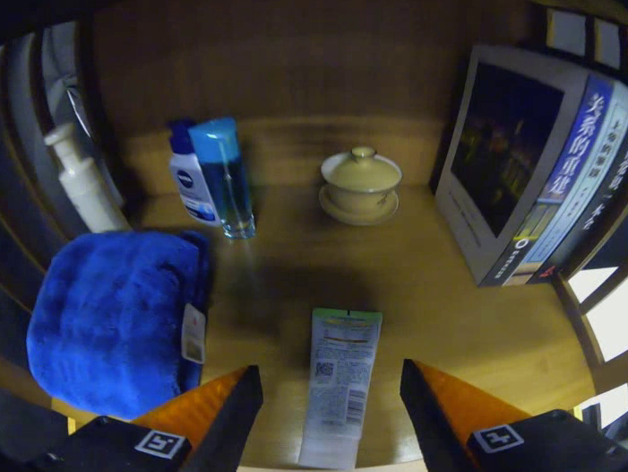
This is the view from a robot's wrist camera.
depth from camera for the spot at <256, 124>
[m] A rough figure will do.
Close to 0.32 m.
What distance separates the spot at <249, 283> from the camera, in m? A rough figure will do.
About 0.27 m.
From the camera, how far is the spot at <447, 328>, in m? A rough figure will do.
0.22 m, roughly.
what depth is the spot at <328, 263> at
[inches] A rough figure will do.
It's about 11 in away.
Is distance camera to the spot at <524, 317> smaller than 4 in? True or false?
false
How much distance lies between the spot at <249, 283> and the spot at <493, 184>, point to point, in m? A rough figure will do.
It comes to 0.25 m.
